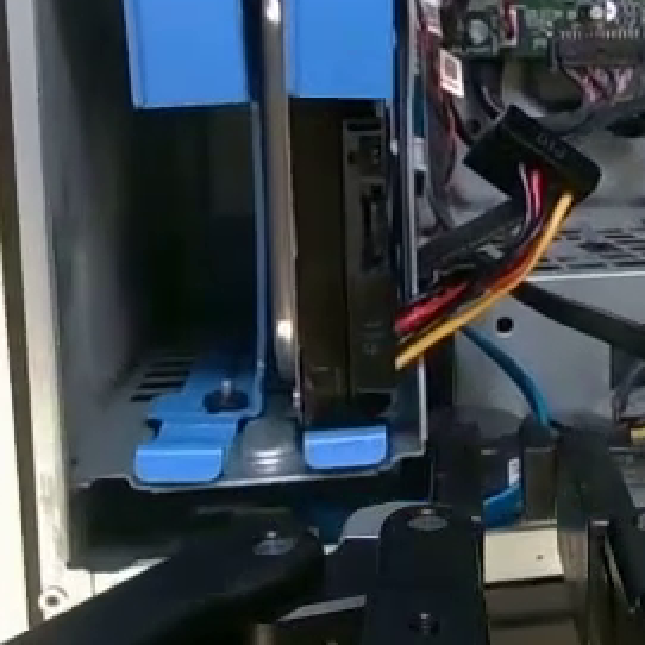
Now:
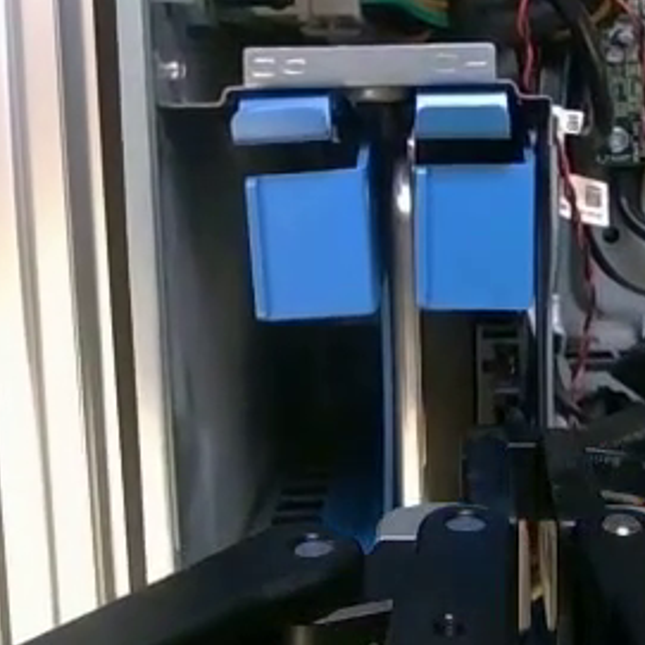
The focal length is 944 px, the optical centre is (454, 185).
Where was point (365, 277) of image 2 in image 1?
[238, 71]
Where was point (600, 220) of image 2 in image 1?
[457, 90]
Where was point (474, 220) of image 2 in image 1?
[339, 14]
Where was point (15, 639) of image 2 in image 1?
out of view
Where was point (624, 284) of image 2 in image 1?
hidden
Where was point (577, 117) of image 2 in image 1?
out of view
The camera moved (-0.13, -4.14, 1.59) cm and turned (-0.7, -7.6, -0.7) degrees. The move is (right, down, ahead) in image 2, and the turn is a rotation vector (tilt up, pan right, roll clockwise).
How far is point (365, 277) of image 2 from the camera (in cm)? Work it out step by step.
Match in image 1: (238, 71)
Lens distortion: small
With the camera's turn undone = (238, 71) rotated by (0.7, 7.6, 0.7) degrees = (368, 60)
Parallax in y = 60 − 277 = -217 px
Pixels from centre = 60 − 185 = -125 px
Depth = (focal length × move down − pixels from centre × move ahead) ÷ parallax = (944 × (-4.14) − (-125) × 1.59) ÷ (-217) = (-3908.16 − (-198.75)) ÷ (-217) = -3709.41 ÷ (-217) = 17.1 cm
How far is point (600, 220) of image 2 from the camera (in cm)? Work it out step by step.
Match in image 1: (457, 90)
Lens distortion: small
With the camera's turn undone = (457, 90) rotated by (0.7, 7.6, 0.7) degrees = (584, 78)
Parallax in y = 78 − 220 = -142 px
Pixels from centre = 78 − 185 = -107 px
Depth = (focal length × move down − pixels from centre × move ahead) ÷ parallax = (944 × (-4.14) − (-107) × 1.59) ÷ (-142) = (-3908.16 − (-170.13)) ÷ (-142) = -3738.03 ÷ (-142) = 26.3 cm
